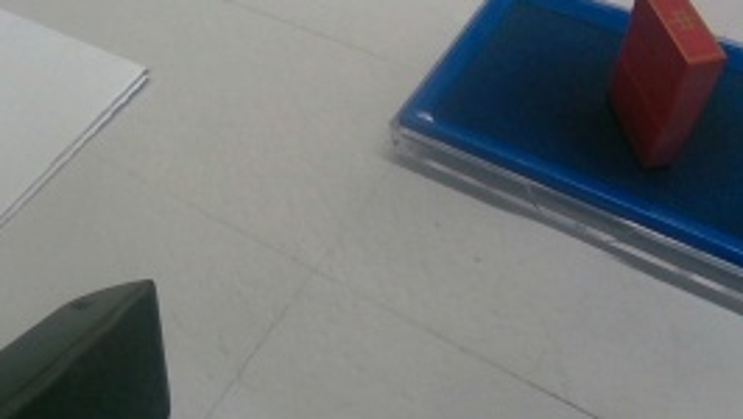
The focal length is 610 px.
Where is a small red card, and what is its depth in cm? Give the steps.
Position in the image: (668, 68)
Edge pixels: (641, 162), (688, 1)
Apparent span = sqrt((688 - 641)^2 + (162 - 1)^2) = 168 px
Actual span: about 4.6 cm
Depth = focal length * actual span / apparent span = 610 * 4.6 / 168 = 16.7 cm
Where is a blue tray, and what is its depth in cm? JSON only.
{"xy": [509, 104], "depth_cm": 20.4}
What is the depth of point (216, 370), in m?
0.18
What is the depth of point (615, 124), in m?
0.20
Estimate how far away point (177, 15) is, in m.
0.26
